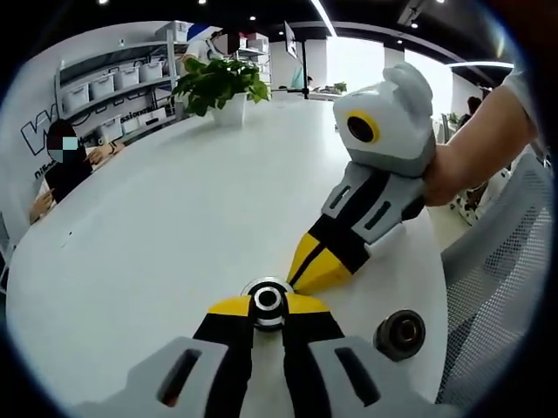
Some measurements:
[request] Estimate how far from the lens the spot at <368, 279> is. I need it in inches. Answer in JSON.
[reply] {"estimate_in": 6.0}
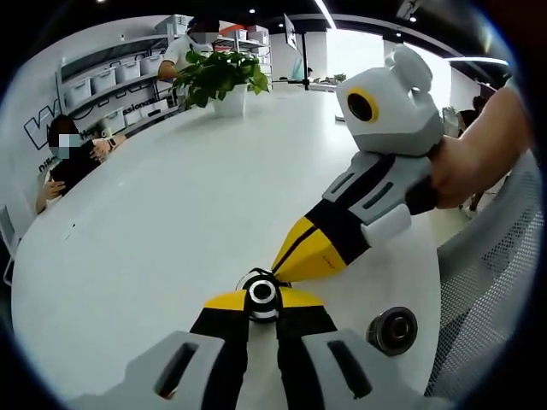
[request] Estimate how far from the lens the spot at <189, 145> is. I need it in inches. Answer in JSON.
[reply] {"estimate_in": 17.0}
